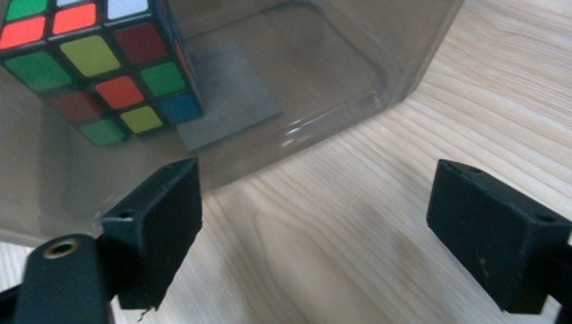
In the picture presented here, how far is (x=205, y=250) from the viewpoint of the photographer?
0.118 metres

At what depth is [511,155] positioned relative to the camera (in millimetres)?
128

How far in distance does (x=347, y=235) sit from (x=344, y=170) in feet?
0.097

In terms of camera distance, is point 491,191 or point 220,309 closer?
point 491,191

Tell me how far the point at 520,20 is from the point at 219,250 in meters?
0.214

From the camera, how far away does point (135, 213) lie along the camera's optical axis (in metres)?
0.061

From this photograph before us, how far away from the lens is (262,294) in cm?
10.7

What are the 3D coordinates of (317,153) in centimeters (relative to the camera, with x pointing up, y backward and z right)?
(0.4, -13.8, 1.5)

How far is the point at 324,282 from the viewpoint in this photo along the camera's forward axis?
10.8 centimetres

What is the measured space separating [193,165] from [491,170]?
122mm

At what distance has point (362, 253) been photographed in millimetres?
112

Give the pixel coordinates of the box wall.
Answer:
(323, 61)

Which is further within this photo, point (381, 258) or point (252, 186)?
point (252, 186)

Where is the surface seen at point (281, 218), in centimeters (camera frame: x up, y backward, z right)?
(-2.4, -12.3, -0.2)

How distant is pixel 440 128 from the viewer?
0.139m

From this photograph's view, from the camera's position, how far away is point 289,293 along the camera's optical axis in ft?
0.351

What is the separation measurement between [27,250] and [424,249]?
0.151m
